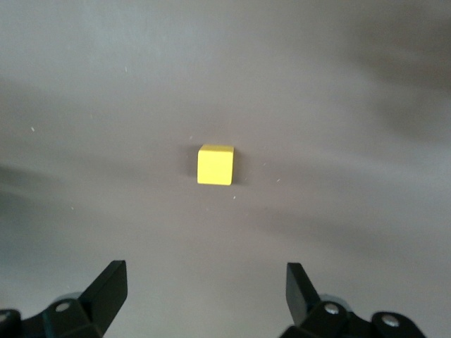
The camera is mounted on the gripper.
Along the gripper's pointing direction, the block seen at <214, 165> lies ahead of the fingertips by 9.1 in.
